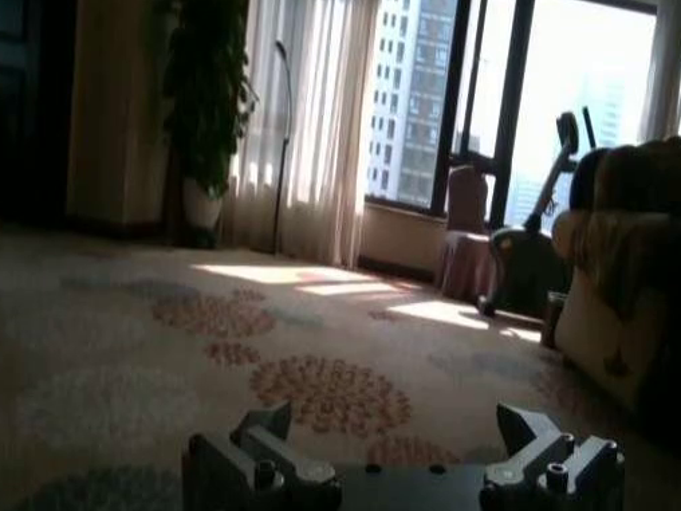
closer to viewer the sofa located at (649, 267) vs the curtains located at (319, 91): The sofa.
Distance (the spot at pixel (215, 393), the sofa located at (649, 267)): 1.60 m.
range to the plant located at (205, 91): 3.38 m.
camera distance difference the spot at pixel (208, 252) vs the spot at pixel (69, 248): 0.68 m.
range to the spot at pixel (402, 283): 3.81 m.
